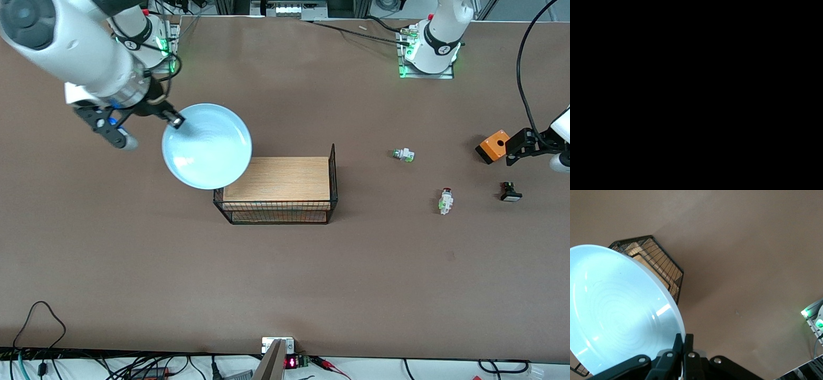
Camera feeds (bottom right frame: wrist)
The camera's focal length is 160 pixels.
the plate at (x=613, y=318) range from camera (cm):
19
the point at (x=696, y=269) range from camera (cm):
54
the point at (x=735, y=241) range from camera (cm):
51
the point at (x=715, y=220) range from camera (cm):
49
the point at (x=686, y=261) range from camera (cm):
53
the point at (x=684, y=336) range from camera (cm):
15
